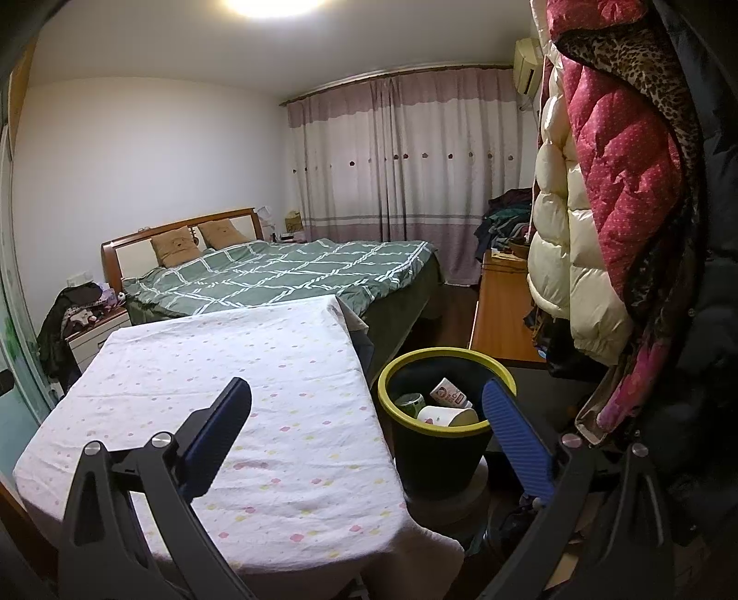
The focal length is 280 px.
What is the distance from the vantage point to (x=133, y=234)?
5.876ft

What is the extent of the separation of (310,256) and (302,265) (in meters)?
0.224

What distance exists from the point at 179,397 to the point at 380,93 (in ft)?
11.359

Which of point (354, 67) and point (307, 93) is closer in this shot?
point (354, 67)

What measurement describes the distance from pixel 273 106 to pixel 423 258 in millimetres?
3063

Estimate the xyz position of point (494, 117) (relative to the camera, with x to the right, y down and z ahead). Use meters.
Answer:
(1.340, -1.943, 2.290)

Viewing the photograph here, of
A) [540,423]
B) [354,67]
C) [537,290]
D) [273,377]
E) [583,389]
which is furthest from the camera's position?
[354,67]

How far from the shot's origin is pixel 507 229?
1996mm

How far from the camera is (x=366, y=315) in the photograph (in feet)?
3.857

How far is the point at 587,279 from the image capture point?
0.312 meters

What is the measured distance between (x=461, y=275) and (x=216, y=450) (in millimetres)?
3120

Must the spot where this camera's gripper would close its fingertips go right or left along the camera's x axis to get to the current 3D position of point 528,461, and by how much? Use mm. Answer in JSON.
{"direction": "right", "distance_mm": 51}

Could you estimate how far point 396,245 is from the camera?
2.268m

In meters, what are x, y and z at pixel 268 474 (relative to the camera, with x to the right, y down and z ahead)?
(-0.099, 0.174, 0.237)

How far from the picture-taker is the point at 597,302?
292mm

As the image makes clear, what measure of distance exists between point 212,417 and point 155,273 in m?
2.493

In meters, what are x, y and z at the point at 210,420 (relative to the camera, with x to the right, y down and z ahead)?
(-0.053, 0.040, 0.080)

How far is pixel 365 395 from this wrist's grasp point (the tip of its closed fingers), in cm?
24.8

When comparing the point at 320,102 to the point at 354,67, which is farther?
the point at 320,102

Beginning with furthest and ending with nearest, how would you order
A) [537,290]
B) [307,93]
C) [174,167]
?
[307,93], [174,167], [537,290]

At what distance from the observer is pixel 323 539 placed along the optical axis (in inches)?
6.72

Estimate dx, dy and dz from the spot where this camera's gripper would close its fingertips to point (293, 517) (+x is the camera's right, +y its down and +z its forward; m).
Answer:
(-0.065, 0.152, 0.060)

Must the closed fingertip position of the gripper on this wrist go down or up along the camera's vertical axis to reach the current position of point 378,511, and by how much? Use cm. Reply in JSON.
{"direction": "down", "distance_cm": 14.5}

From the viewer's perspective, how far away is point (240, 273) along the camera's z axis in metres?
1.898

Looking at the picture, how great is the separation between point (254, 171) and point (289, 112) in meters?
1.046

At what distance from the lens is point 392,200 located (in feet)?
10.047

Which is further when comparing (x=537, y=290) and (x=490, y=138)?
(x=490, y=138)
